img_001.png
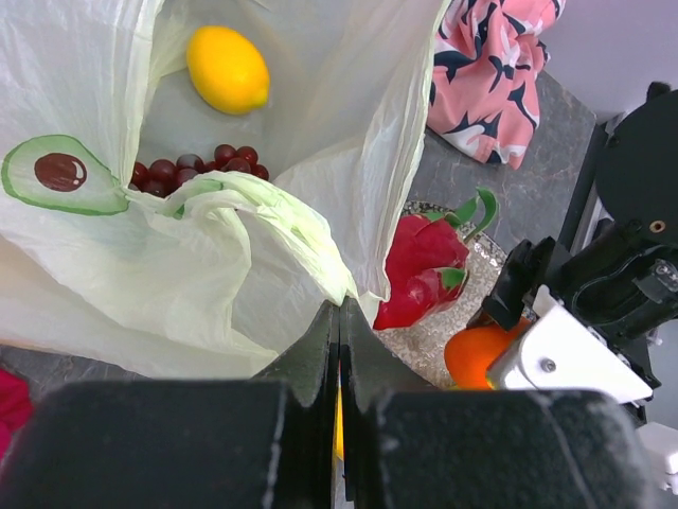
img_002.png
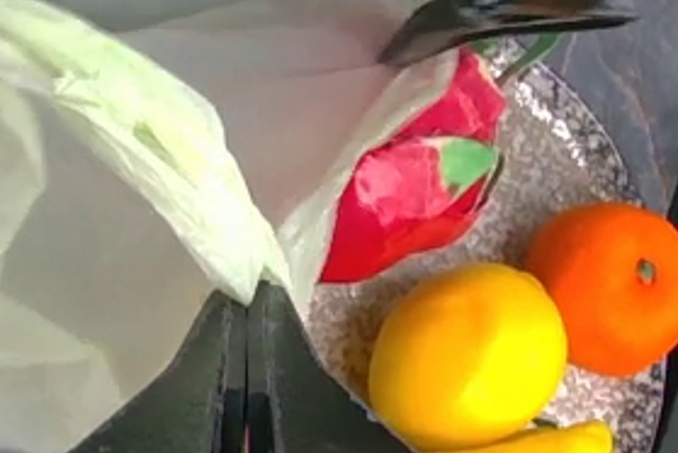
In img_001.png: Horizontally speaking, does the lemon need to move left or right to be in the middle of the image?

right

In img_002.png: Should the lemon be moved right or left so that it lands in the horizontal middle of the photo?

left

